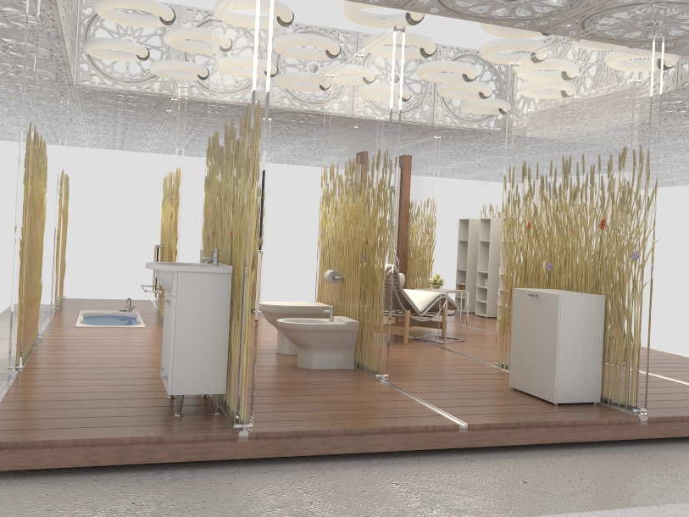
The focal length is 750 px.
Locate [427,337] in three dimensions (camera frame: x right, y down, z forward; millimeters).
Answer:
(916, 871, 8263)

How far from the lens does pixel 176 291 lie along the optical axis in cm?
412

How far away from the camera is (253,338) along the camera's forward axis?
3.88m

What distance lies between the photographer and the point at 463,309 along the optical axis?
39.0 feet

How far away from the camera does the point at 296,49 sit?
26.9ft

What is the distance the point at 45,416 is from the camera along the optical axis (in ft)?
13.3

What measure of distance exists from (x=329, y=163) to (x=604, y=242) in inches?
111

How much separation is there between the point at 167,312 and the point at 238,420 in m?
0.89

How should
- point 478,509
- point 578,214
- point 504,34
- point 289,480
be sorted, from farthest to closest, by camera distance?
point 504,34 > point 578,214 > point 289,480 > point 478,509

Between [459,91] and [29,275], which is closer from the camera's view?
[29,275]

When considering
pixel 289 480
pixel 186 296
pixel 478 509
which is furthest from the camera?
pixel 186 296

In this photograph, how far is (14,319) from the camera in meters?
5.35

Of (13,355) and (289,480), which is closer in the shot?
(289,480)

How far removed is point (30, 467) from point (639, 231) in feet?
12.0

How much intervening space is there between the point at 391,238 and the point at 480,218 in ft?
19.6

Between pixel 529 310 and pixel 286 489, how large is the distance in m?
2.39

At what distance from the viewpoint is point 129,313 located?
9460mm

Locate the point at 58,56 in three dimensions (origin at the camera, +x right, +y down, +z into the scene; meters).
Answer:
(-2.97, -2.11, 7.91)

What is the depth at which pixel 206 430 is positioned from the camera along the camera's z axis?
3.91 meters

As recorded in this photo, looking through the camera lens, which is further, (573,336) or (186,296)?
(573,336)

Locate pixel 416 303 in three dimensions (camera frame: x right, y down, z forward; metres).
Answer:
(0.78, 0.49, 8.13)

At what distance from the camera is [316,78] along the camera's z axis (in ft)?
31.0

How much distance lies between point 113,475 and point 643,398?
3161mm
